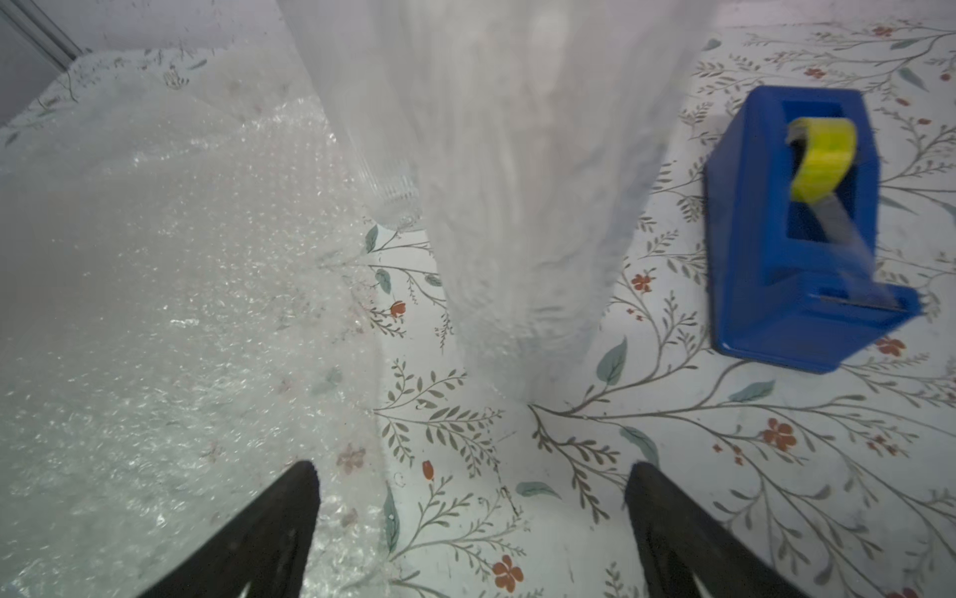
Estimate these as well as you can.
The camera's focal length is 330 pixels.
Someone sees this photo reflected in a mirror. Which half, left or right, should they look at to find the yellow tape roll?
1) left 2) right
1

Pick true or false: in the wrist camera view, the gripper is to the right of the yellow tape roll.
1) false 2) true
1

